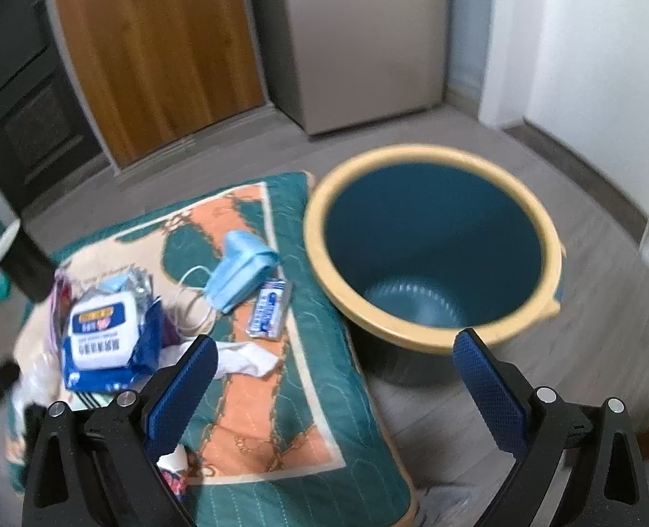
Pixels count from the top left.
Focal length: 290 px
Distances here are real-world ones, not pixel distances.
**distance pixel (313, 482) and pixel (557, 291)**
24.8 cm.

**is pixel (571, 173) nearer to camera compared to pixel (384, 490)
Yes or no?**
No.

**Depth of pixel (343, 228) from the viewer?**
33.8 cm.

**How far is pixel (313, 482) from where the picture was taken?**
15.9 cm.

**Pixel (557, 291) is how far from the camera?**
19.3 cm.

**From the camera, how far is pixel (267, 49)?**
76.4 cm.

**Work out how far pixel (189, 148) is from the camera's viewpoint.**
89.6 cm.

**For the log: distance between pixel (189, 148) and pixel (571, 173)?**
131.7 cm.

